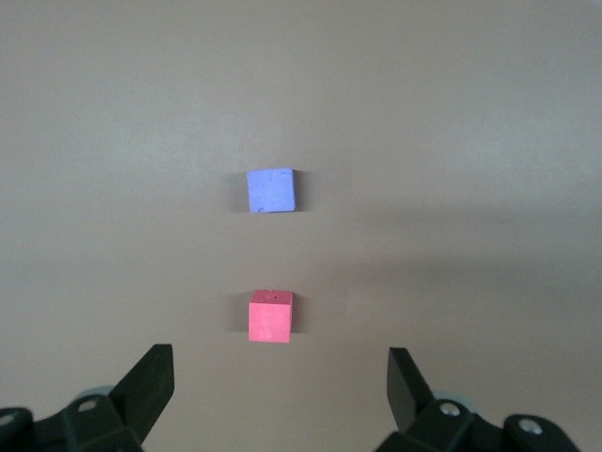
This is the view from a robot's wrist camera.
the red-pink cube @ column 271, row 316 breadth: 2.5 inches.
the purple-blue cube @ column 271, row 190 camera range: 19.8 inches.
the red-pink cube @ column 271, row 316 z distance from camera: 20.9 inches.
